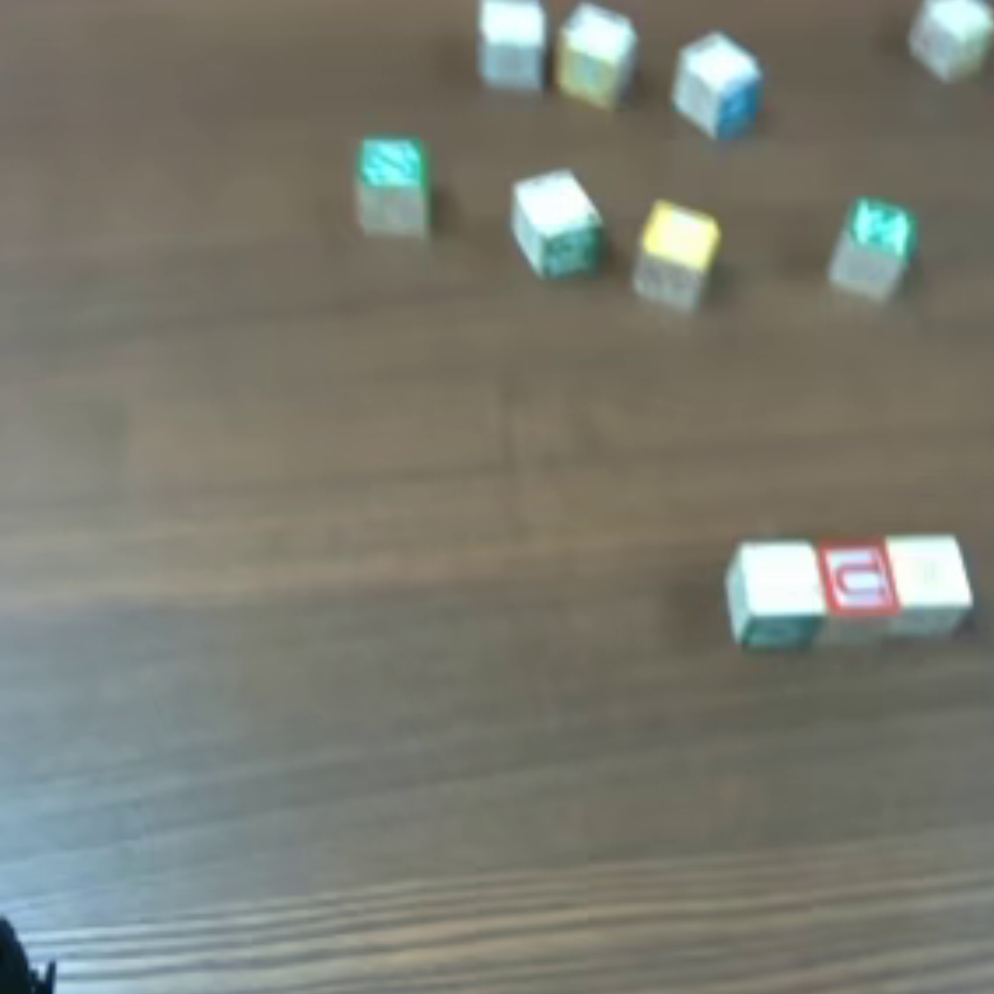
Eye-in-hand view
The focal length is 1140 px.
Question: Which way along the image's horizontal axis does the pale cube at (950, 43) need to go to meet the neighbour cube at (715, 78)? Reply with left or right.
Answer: Left

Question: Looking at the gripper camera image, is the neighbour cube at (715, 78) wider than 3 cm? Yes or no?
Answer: Yes

